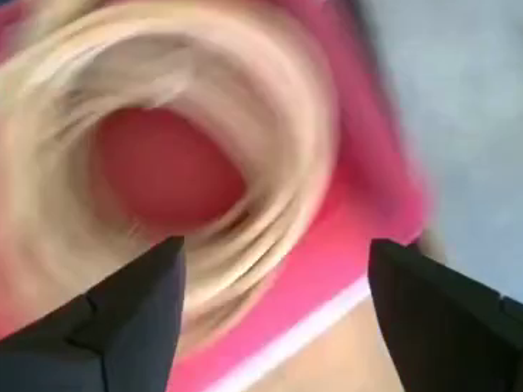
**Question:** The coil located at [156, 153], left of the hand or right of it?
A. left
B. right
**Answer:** A. left

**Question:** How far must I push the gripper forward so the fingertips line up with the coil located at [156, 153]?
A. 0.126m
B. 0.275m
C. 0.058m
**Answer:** A. 0.126m

